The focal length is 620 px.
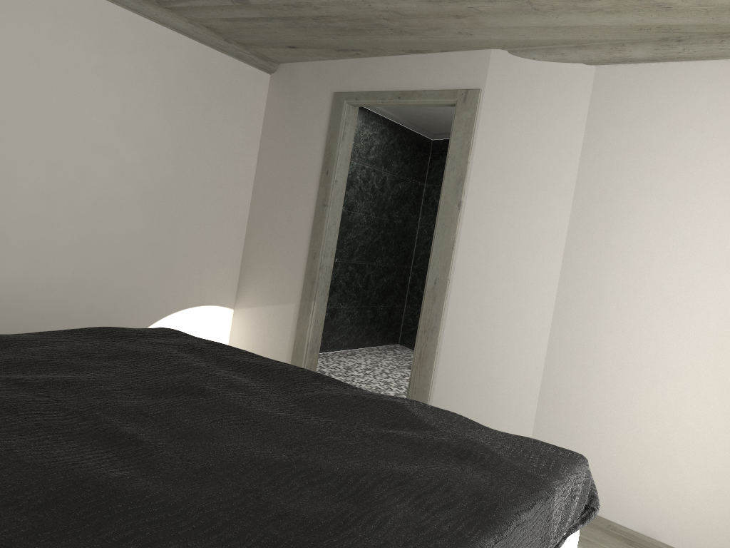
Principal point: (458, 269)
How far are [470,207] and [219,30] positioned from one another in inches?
99.1

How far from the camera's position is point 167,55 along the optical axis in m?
4.74

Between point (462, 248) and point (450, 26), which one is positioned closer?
point (450, 26)

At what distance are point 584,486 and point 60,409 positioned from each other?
1.61 m

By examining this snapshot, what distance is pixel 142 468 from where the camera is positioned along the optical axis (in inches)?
57.3

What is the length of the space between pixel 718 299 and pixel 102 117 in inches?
166

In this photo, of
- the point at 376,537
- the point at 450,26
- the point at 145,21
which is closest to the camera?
the point at 376,537

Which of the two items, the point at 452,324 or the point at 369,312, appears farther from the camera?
the point at 369,312

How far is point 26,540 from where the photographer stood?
1.10m

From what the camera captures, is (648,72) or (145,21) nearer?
(648,72)

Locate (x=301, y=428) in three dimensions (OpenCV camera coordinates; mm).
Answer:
(-488, 493, 1930)

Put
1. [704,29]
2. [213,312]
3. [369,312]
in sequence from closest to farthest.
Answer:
[704,29] → [213,312] → [369,312]

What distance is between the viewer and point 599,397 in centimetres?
373

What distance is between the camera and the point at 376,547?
1.27 meters

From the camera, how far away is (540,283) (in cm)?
400

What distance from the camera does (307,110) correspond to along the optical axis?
5.33 meters

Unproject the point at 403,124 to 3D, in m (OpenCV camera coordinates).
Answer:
(-0.67, -1.77, 7.62)

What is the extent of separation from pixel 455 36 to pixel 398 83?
2.52ft

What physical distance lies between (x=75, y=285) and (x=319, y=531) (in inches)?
156

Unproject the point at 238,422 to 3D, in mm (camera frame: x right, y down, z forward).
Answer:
(-663, 461, 1875)

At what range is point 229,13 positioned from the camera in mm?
4411

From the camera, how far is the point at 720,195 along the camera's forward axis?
3.40 metres

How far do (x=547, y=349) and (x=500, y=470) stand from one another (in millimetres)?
2140
